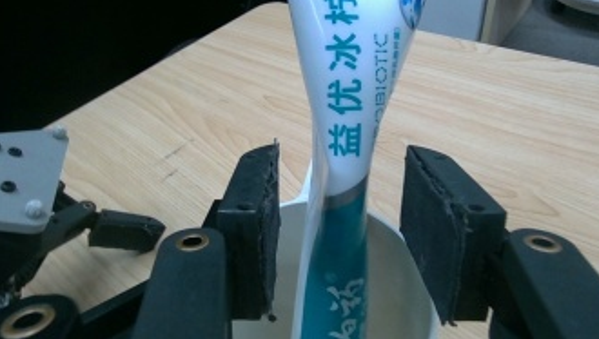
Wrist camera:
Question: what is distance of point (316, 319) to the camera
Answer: The camera is 0.097 meters from point (316, 319).

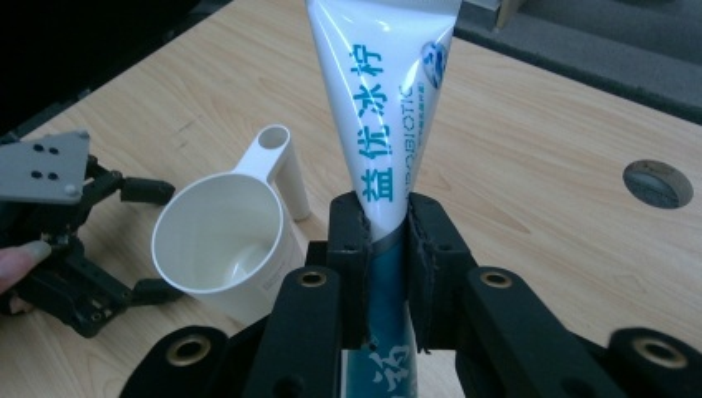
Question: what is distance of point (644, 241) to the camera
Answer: The camera is 0.272 meters from point (644, 241).

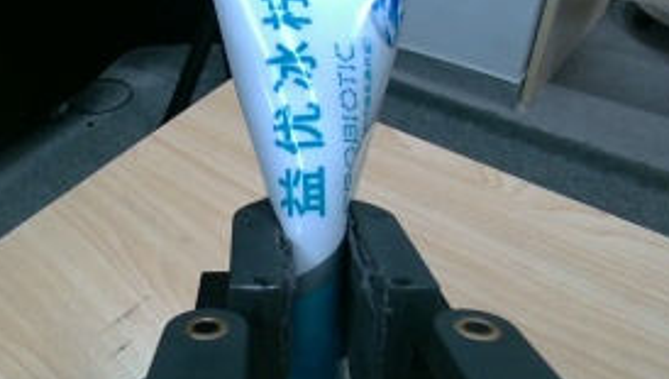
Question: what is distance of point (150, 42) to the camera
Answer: The camera is 1.620 meters from point (150, 42).

